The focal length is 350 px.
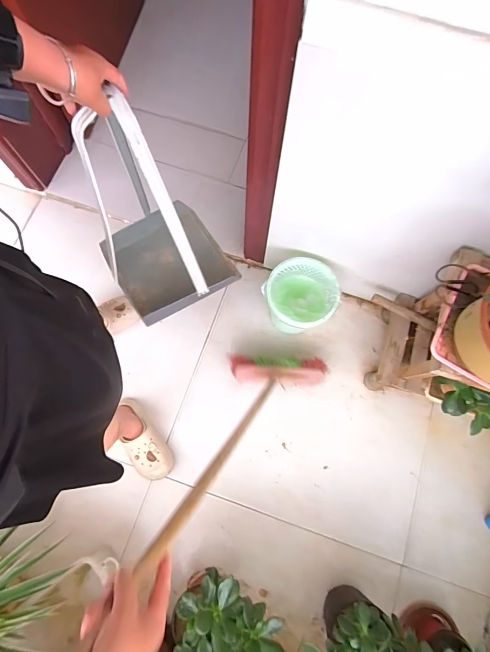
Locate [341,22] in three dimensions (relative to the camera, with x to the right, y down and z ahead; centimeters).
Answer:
(14.3, -44.8, 51.4)

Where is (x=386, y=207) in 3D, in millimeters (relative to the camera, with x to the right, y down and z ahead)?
(347, -291, 855)

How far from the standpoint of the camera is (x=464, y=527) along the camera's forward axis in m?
1.199

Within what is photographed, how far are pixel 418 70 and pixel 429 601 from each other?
1.421 metres

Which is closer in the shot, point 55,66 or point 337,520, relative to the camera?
point 55,66

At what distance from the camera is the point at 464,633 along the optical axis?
1.104 meters

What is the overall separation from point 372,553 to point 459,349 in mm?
763

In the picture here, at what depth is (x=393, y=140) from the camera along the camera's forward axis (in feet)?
2.278

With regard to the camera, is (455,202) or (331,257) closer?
(455,202)

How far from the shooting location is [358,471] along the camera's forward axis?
1160 millimetres

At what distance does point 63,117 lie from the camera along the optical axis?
136.8 centimetres

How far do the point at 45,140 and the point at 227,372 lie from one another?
111.2cm

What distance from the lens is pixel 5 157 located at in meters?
1.254

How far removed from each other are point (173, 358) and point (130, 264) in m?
0.366

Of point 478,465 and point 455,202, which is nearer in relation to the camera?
point 455,202

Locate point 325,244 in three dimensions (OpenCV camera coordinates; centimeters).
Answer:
(24.2, -24.5, 105.4)

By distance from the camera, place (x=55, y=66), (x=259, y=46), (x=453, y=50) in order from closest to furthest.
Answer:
(x=55, y=66)
(x=453, y=50)
(x=259, y=46)

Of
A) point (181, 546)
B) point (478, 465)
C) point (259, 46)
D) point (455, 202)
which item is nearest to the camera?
point (259, 46)

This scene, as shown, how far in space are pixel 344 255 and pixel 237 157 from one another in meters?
0.791

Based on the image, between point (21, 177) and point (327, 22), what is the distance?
1.276 m

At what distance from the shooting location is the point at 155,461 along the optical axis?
1.053 m

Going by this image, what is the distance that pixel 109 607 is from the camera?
34.5 cm

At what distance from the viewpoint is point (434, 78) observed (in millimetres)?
561
